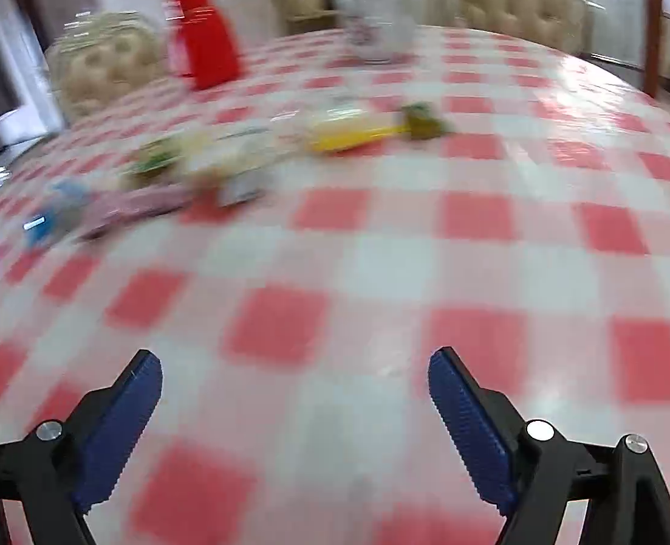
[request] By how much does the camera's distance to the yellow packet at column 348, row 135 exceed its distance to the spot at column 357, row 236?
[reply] 74 mm.
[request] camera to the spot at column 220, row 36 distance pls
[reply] 612 mm.
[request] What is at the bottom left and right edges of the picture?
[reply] They are the black gripper fingers with dark blue pads.
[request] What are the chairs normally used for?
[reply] Sitting on
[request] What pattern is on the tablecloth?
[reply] It has a red and white checked pattern.
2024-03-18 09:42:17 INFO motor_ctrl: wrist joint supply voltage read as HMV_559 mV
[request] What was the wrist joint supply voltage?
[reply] The wrist joint supply voltage was HMV_559 mV.
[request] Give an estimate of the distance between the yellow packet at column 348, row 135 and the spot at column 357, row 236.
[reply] 127 mm.
